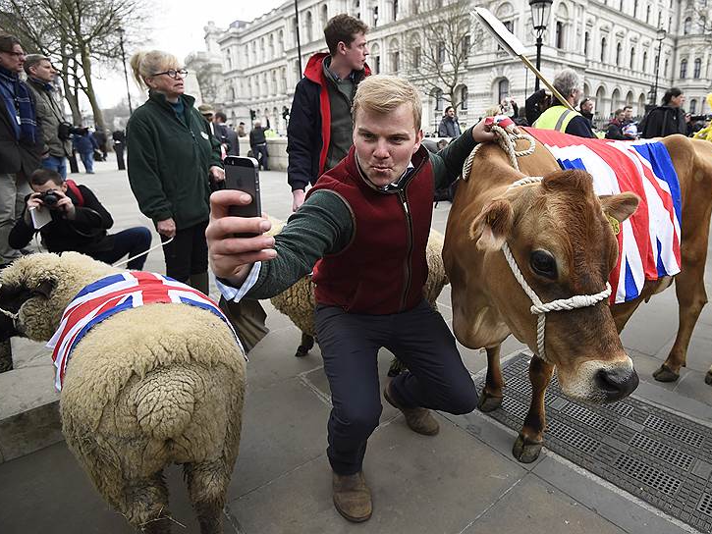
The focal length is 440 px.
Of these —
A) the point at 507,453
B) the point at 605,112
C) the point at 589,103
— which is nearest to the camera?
the point at 507,453

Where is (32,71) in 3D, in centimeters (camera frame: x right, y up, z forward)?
(-459, 278, 634)

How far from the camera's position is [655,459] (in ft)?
8.16

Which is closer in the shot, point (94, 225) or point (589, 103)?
point (94, 225)

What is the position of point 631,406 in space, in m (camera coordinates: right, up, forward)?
(1.88, -0.95, 3.00)

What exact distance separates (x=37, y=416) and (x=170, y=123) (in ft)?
7.45

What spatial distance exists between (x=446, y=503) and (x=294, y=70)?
83759 mm

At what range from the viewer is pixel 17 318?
2.40 metres

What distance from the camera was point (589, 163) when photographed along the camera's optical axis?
8.71 ft

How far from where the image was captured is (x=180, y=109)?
12.0 feet

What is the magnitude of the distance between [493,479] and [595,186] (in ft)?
5.68

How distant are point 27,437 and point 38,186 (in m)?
2.03

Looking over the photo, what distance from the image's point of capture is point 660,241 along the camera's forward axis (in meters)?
2.77

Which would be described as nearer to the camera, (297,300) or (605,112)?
(297,300)

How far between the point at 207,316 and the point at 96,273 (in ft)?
2.96

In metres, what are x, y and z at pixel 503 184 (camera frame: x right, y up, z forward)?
(0.74, 0.41, 2.21)

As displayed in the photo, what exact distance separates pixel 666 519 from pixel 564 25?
57728 mm

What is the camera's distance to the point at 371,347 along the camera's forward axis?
231cm

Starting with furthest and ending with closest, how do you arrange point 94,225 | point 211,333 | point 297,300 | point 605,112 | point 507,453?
point 605,112 > point 94,225 > point 297,300 > point 507,453 > point 211,333

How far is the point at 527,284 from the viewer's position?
169cm

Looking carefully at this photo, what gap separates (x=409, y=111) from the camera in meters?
1.98

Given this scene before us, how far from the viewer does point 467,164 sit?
2.60m

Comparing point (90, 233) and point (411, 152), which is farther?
point (90, 233)
